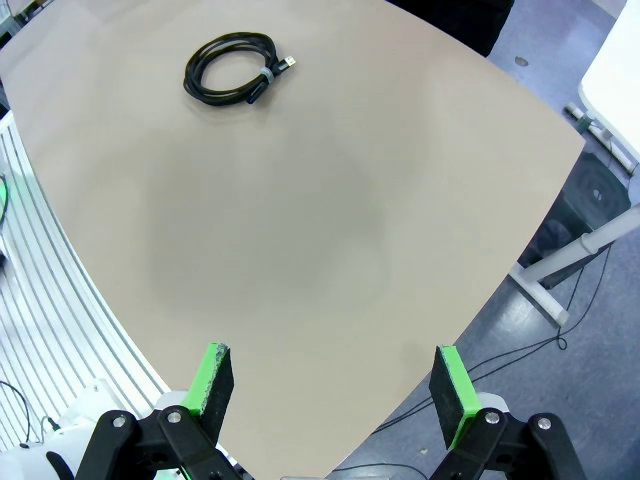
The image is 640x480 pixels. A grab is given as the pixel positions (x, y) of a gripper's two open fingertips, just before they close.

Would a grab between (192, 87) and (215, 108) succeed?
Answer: No

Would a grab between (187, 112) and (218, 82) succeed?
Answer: Yes

